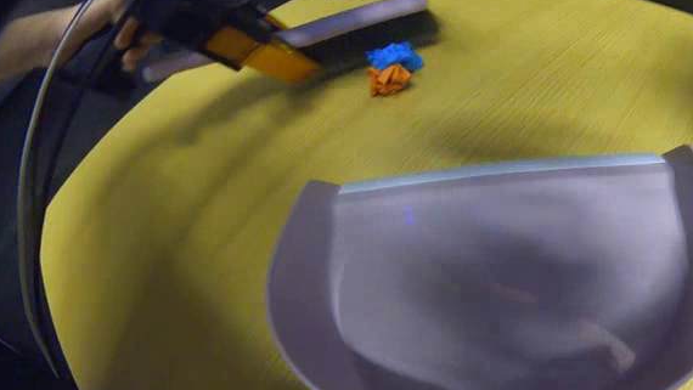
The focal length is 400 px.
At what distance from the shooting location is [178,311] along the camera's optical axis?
0.845 feet

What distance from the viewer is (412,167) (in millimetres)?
246

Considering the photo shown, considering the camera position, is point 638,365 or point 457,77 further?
point 457,77

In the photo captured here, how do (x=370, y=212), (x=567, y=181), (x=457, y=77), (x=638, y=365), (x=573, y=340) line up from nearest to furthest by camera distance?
(x=638, y=365), (x=573, y=340), (x=567, y=181), (x=370, y=212), (x=457, y=77)

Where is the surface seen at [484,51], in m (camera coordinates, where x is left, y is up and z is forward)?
(-0.109, 0.150, 0.315)

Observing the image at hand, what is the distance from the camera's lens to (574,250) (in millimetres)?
149

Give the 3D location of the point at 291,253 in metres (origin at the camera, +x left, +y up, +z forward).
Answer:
(0.028, -0.031, 0.193)

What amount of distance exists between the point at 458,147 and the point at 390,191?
66 millimetres

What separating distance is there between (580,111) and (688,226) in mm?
136

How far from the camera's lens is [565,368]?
12.4 cm

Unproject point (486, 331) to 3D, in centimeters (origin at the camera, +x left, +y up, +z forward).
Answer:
(-5.9, -6.7, 15.1)

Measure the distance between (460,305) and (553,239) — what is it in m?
0.055

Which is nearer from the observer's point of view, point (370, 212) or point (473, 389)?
point (473, 389)

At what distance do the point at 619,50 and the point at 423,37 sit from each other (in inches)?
7.42

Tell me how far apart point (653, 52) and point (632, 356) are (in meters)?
0.312

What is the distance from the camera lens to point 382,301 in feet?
0.587

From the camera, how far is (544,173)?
0.174 m

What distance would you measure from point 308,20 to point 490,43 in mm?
312

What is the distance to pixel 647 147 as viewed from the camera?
0.625 ft

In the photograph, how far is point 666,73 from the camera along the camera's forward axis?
23.1 cm

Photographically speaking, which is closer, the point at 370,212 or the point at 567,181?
the point at 567,181

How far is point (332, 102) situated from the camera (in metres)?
0.333

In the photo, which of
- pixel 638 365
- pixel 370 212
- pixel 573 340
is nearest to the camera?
pixel 638 365
